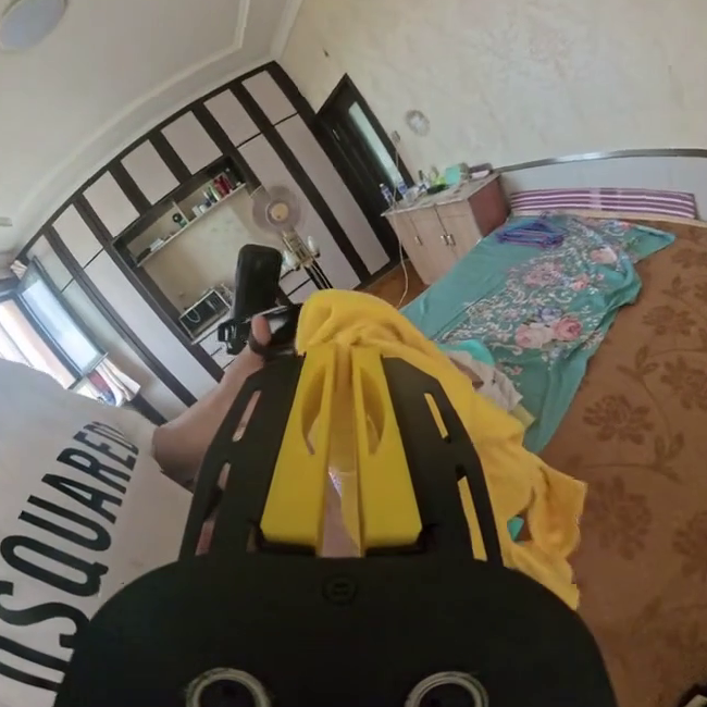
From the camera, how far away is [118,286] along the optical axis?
10.212ft

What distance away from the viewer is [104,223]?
9.231 ft

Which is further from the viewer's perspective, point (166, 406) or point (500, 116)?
point (166, 406)

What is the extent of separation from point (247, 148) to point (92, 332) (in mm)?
3148

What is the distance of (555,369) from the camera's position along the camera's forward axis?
0.98m

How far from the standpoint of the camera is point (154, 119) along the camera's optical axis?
8.207 feet

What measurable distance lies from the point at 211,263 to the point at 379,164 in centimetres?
254.9

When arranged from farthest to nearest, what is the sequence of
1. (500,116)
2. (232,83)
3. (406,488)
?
(232,83)
(500,116)
(406,488)

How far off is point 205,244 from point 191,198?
671 millimetres

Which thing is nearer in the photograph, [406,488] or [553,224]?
[406,488]

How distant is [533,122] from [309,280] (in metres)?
3.00

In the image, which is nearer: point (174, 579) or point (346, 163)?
point (174, 579)

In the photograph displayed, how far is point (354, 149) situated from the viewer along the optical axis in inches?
132.61

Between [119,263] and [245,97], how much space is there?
2.70m

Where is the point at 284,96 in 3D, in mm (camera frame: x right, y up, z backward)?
(-862, 3392, -3084)

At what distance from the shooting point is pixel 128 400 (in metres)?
3.38

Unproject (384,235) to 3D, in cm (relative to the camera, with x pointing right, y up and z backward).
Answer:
(43.2, 159.2, -392.8)

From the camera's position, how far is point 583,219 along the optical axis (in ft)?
4.99

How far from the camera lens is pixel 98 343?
10.411ft

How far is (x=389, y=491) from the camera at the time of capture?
0.222 feet

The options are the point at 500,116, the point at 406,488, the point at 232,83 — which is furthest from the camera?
the point at 232,83

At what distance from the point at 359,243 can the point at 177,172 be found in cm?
257.8

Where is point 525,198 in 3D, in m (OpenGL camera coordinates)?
(1.348, 1.181, -1.964)
